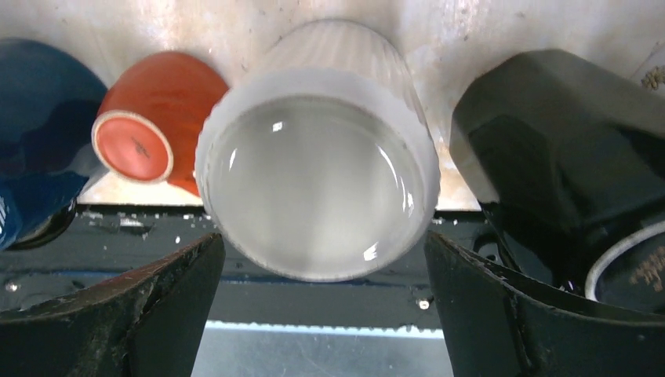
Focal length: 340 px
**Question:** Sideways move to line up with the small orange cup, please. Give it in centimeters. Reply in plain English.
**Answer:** With respect to the gripper tips, the lateral displacement of the small orange cup is 7.7 cm left.

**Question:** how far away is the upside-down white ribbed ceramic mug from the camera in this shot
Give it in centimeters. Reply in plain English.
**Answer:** The depth at the upside-down white ribbed ceramic mug is 10.9 cm.

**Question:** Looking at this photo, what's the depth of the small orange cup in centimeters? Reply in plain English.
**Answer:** The small orange cup sits 14.9 cm from the camera.

